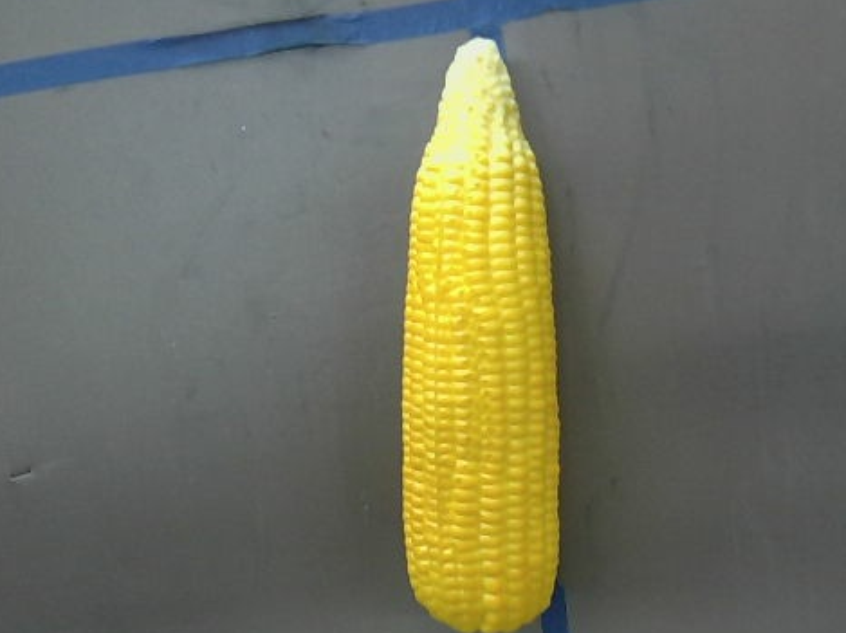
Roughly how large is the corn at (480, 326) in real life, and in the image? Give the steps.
Actual size ≈ 18.1 cm
Endpoints: (480, 38), (480, 630)
Size in pixels = 630 - 38 = 592 px
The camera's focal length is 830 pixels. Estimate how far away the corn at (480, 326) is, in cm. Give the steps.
Depth = focal length × actual size / size in pixels = 830 × 18.1 / 592 = 25.4 cm
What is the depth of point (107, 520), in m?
0.318
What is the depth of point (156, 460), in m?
0.311
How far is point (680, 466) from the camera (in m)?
0.294
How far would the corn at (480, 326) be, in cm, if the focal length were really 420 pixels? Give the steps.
Depth = focal length × actual size / size in pixels = 420 × 18.1 / 592 = 12.8 cm
